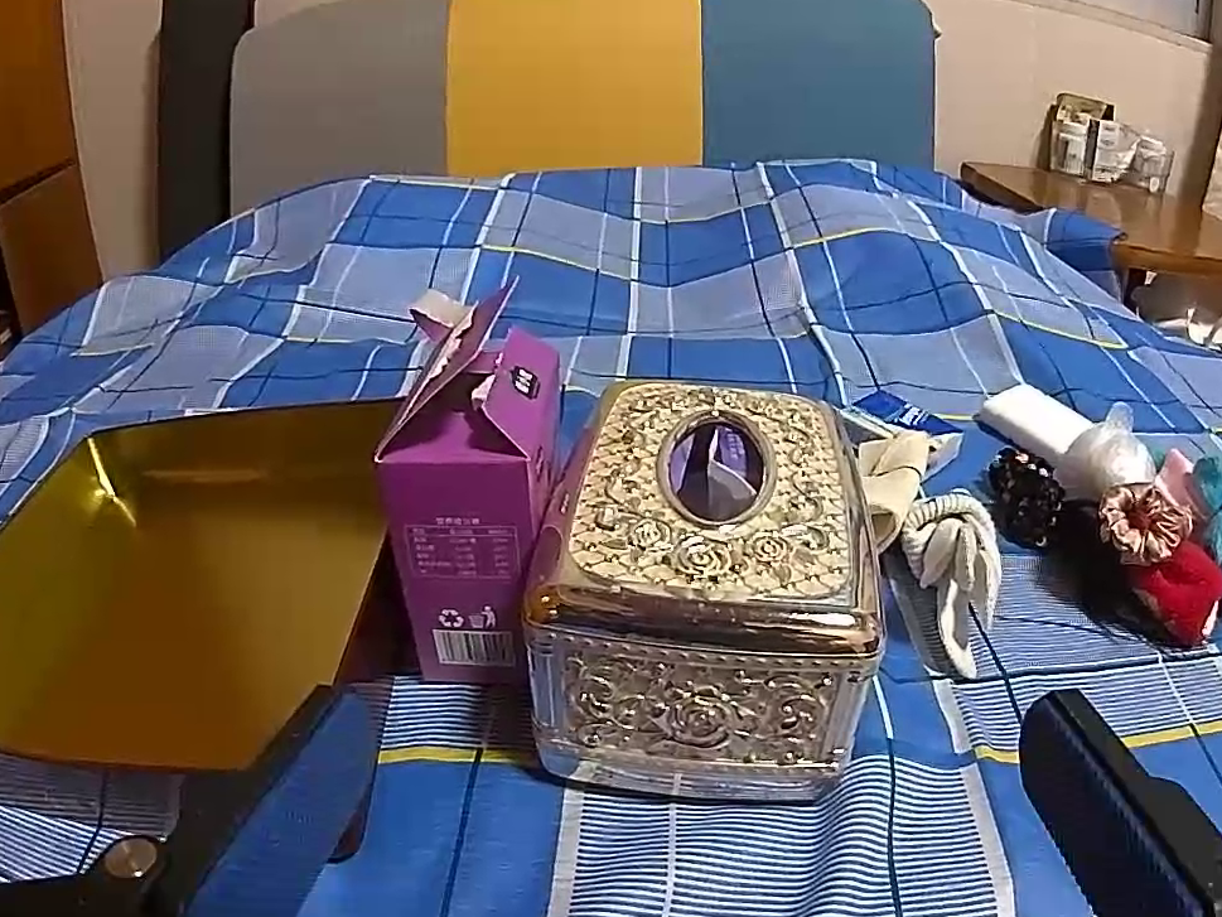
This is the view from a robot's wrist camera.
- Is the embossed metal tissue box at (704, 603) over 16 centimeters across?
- no
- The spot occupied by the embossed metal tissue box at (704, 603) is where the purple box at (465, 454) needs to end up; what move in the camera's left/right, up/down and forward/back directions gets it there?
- right 8.5 centimeters, down 4.7 centimeters, back 3.3 centimeters
